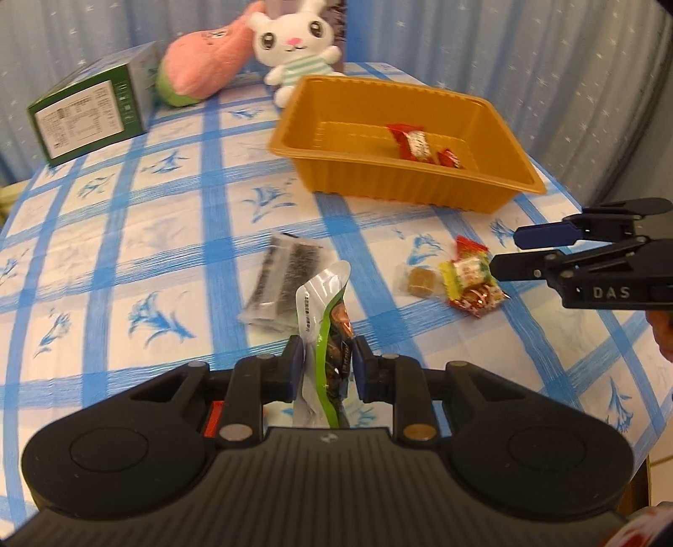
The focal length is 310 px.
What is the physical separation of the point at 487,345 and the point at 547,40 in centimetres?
95.6

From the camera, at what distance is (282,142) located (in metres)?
0.265

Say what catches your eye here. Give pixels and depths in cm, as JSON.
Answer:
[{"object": "desk", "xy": [168, 236], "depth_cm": 27.8}, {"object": "brown candy", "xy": [421, 281], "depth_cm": 24.3}, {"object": "orange tray", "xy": [400, 185], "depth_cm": 29.0}, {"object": "pink plush", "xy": [202, 67], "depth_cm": 40.3}, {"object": "green box", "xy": [91, 110], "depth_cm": 33.7}, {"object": "bunny", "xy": [299, 46], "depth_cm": 38.0}]

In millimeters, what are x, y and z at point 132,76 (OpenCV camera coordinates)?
(-294, -285, 339)

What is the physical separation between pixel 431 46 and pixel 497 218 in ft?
1.957

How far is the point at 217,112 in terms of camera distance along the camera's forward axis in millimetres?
448

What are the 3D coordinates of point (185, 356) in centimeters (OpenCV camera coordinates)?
(-10.5, 6.6, 20.7)

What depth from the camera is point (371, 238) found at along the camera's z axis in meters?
0.284

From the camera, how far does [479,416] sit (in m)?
0.061

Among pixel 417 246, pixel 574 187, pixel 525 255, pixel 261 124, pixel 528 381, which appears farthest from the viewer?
pixel 574 187

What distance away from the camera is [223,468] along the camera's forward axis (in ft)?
0.157

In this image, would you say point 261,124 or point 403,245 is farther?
point 261,124

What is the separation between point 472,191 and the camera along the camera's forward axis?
10.98 inches

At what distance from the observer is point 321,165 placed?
0.275 m

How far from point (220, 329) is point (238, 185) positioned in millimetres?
171

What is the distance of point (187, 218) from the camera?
0.293 metres

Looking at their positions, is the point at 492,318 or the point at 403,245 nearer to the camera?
the point at 492,318

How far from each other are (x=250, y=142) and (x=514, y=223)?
1.111ft
